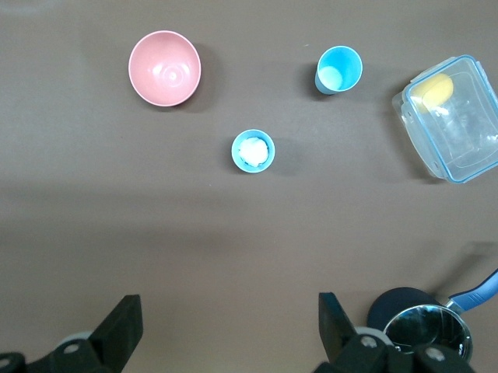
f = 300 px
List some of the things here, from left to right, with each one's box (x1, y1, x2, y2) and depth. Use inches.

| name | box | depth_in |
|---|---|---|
| pink bowl | [128, 30, 201, 106] | 23.0 |
| small blue bowl | [232, 129, 275, 173] | 22.6 |
| white round object | [239, 137, 268, 167] | 23.1 |
| blue cup | [315, 46, 363, 95] | 22.6 |
| saucepan with blue handle | [367, 269, 498, 361] | 22.9 |
| clear plastic container | [393, 55, 498, 183] | 21.0 |
| yellow oval object | [410, 73, 454, 113] | 20.7 |

